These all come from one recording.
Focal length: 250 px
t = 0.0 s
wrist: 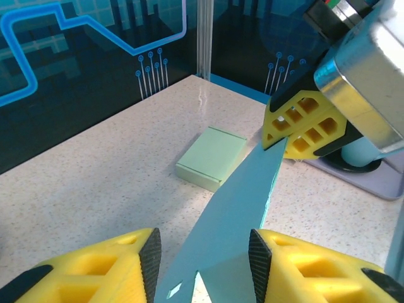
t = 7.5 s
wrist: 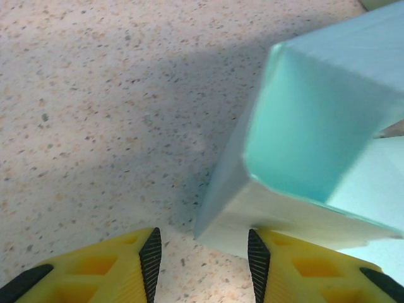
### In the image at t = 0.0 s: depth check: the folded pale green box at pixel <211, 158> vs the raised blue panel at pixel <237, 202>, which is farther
the folded pale green box

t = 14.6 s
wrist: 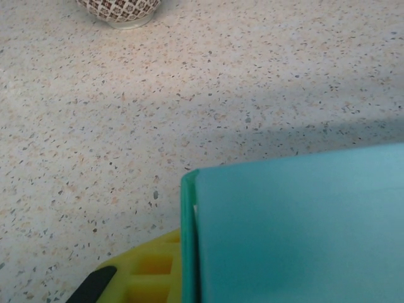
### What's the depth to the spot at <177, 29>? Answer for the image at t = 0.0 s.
75.5 centimetres

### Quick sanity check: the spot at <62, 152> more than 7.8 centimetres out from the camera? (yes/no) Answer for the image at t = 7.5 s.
yes

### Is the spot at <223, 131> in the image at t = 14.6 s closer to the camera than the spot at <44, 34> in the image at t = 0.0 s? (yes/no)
yes

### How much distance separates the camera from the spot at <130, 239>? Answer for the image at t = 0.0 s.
8.0 centimetres

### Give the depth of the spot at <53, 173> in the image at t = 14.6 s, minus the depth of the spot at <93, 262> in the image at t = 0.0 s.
10.0 centimetres

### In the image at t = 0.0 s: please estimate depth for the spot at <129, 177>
54.0 centimetres

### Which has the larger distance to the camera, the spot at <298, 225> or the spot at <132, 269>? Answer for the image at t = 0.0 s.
the spot at <298, 225>

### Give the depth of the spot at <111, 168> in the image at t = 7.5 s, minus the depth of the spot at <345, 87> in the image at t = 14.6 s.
-3.9 centimetres

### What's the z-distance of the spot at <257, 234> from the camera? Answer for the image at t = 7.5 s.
8.3 centimetres

